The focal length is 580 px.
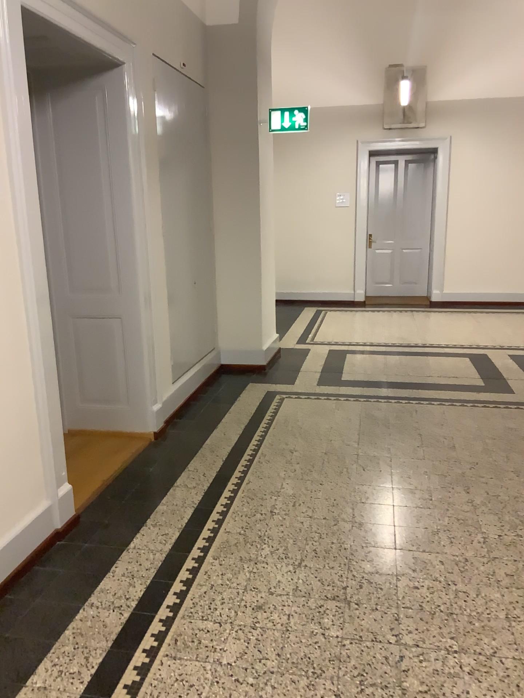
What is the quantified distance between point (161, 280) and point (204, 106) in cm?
184

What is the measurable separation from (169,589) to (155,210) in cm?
234

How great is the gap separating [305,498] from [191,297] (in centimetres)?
228

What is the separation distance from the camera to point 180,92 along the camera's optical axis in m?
4.38

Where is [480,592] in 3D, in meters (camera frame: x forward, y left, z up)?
(2.30, -0.87, -0.99)

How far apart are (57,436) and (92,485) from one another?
1.89 feet

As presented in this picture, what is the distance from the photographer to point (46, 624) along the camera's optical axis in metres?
2.14

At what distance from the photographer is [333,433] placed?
3941 mm

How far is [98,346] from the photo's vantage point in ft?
12.6

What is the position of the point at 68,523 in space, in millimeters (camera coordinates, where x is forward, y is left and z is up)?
(2775, 918, -869)

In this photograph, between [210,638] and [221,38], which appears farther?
[221,38]

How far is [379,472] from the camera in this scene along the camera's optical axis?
11.0ft

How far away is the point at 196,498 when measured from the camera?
3061 mm

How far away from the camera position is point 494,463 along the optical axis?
3.41 metres

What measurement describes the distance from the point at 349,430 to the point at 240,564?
168 cm

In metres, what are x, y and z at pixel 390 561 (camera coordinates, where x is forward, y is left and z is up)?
(2.50, -0.56, -0.95)

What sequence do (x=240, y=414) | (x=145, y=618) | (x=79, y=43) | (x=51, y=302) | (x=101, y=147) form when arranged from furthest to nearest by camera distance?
(x=240, y=414)
(x=51, y=302)
(x=101, y=147)
(x=79, y=43)
(x=145, y=618)

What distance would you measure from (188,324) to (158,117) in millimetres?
1638

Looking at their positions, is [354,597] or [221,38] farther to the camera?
[221,38]

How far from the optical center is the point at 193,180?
4.79 metres

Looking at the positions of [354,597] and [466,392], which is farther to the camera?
[466,392]

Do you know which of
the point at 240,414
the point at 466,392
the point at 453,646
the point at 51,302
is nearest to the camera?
the point at 453,646

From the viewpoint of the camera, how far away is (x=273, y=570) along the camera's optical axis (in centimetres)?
245
